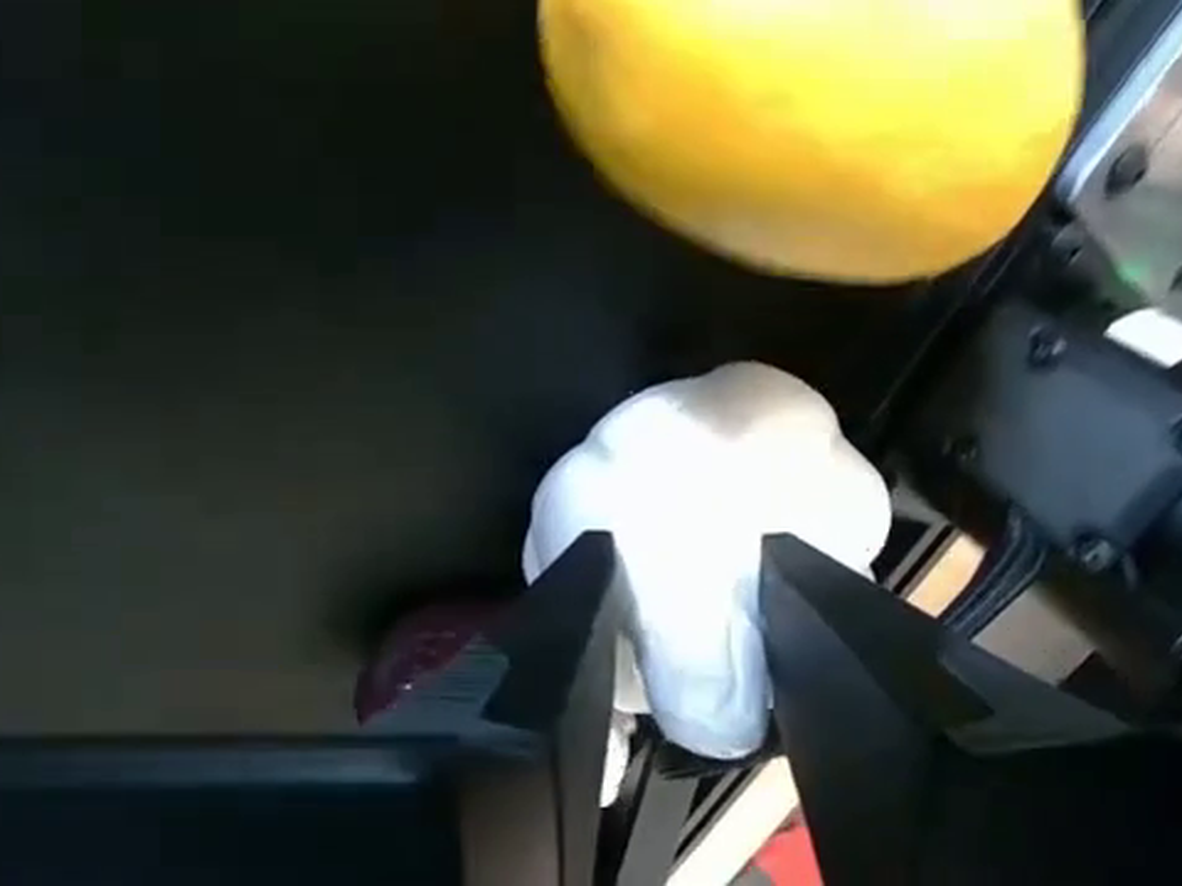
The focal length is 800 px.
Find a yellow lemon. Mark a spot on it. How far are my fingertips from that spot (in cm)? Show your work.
Where the fingertips would meet: pixel (710, 581), depth ≈ 10.9 cm
Yellow lemon: pixel (833, 134), depth ≈ 7.5 cm
Ahead = object depth - fingertip depth = 7.5 - 10.9 = -3.4 cm
Right of the fingertips ≈ 0.8 cm
Down from the fingertips ≈ -4.8 cm
Straight-line distance = sqrt(ahead^2 + right^2 + down^2) = sqrt((-3.4)^2 + 0.8^2 + (-4.8)^2) = 5.9 cm
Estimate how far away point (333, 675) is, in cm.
15.1
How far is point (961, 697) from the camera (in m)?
0.063
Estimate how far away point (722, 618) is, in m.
0.098
